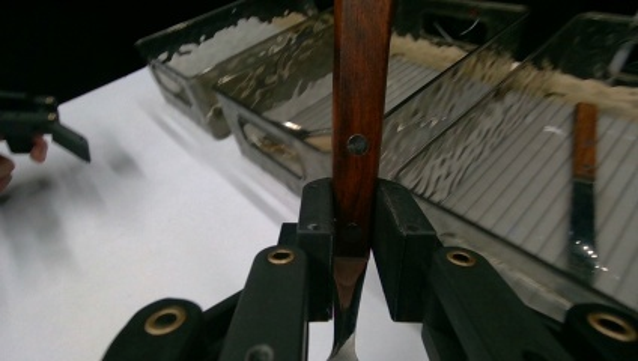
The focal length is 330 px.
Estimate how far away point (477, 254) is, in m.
0.067
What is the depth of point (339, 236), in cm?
9.1
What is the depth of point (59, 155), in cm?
39.4
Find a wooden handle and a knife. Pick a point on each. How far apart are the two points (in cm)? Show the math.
Wooden handle: pixel (361, 15), depth ≈ 7.1 cm
Knife: pixel (583, 256), depth ≈ 20.5 cm
Gap in the image plane ≈ 17.8 cm
Depth gap = 20.5 - 7.1 = 13.4 cm
Distance = √(gap in the image plane² + depth gap²) = √(17.8² + 13.4²) = 22.3 cm
